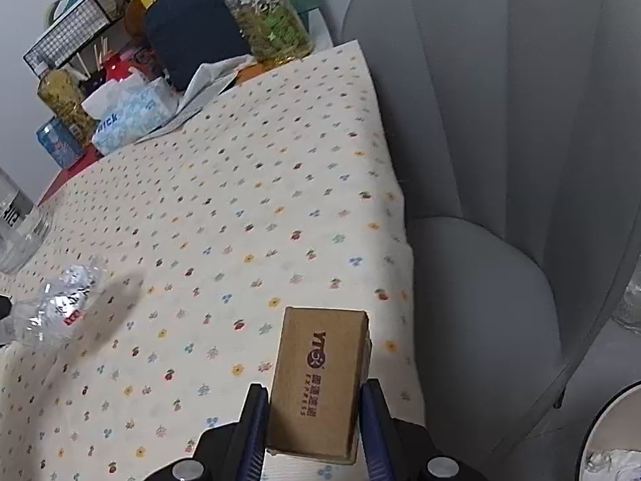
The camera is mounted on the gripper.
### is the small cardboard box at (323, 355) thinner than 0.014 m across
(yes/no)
No.

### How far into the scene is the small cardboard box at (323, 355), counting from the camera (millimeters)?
119 mm.

